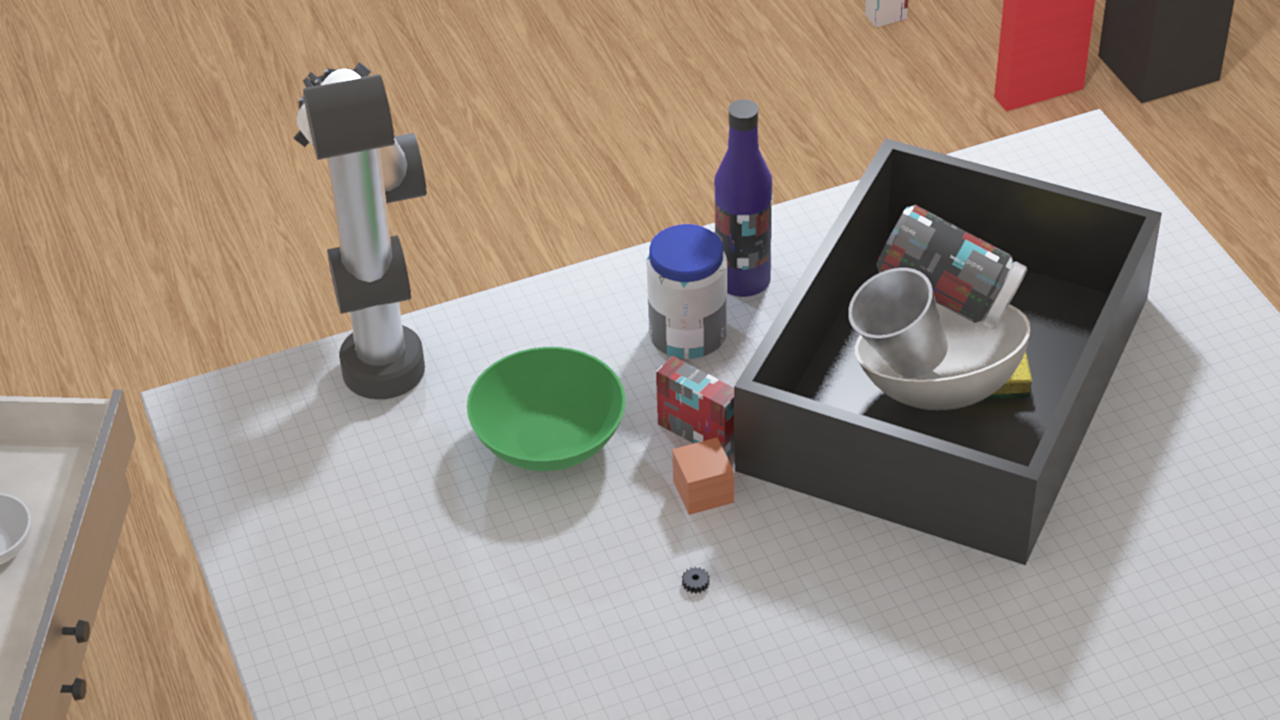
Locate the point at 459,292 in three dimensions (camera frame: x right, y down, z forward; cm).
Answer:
(-28.5, -10.6, 366.4)

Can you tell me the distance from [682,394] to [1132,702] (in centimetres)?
52.3

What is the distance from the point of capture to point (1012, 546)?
2184mm

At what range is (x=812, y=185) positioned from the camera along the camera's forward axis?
12.534 feet

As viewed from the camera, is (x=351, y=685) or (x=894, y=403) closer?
(x=351, y=685)

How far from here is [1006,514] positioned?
215.8cm

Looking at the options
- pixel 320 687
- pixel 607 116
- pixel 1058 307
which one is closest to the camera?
pixel 320 687

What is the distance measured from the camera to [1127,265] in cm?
230.7

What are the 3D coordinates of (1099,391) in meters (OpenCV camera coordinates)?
(0.458, 0.031, 2.314)

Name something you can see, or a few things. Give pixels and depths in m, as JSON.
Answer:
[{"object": "jar", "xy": [687, 291], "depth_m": 2.327}, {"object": "gear", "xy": [695, 580], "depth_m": 2.182}]

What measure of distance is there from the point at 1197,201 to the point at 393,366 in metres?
1.837

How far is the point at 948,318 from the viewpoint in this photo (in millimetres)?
2360

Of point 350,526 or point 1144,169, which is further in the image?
point 1144,169

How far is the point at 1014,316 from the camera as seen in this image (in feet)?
7.573

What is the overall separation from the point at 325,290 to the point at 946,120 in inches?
42.82

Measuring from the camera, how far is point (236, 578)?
2212mm

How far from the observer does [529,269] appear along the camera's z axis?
3.697 m

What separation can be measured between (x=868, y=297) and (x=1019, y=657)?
38.4 cm
